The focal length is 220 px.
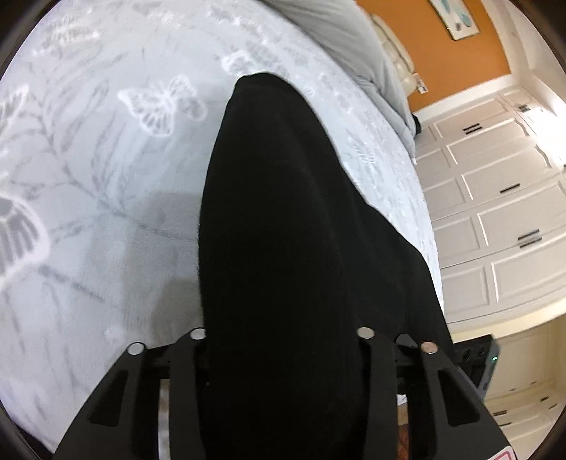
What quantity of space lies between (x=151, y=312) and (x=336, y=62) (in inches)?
40.04

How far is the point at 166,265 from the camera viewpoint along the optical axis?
10.6 centimetres

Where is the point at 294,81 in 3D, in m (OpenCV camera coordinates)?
(0.016, -0.253, 0.291)

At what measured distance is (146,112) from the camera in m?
0.113

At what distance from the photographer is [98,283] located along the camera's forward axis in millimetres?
76

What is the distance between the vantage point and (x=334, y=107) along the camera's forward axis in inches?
14.94

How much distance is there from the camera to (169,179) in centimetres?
11.9

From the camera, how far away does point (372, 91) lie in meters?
0.824

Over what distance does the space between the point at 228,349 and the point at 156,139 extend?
132mm

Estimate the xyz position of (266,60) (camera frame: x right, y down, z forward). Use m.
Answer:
(-0.027, -0.277, 0.258)

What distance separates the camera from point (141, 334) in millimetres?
85

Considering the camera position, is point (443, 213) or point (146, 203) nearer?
point (146, 203)

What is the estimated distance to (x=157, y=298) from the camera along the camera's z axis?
0.097 m

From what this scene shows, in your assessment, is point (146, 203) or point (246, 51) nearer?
point (146, 203)

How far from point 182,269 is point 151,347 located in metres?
0.047

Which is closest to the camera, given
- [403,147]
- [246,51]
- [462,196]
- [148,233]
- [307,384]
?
[307,384]

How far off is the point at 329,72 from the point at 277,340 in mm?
691

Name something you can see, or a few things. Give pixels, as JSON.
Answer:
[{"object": "black pants", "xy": [290, 230]}, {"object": "grey pillow", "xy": [347, 38]}]
